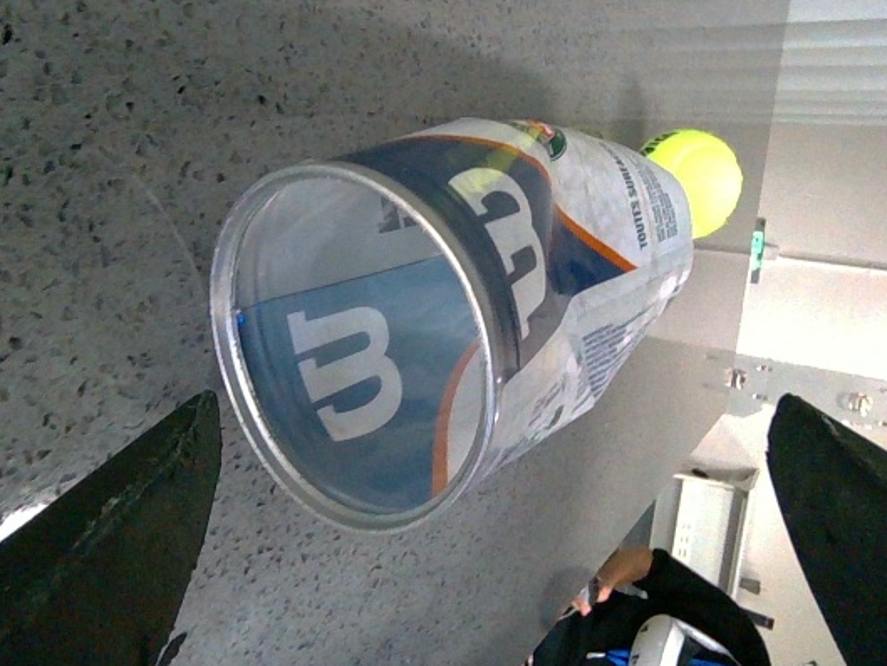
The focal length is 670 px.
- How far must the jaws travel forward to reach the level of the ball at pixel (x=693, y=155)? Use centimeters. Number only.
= 29.6
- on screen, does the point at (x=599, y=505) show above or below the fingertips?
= below
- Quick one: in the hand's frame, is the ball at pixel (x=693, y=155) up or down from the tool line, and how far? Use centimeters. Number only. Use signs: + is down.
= 6.1
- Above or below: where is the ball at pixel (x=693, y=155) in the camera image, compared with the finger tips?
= above
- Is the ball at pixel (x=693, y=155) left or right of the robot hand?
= right
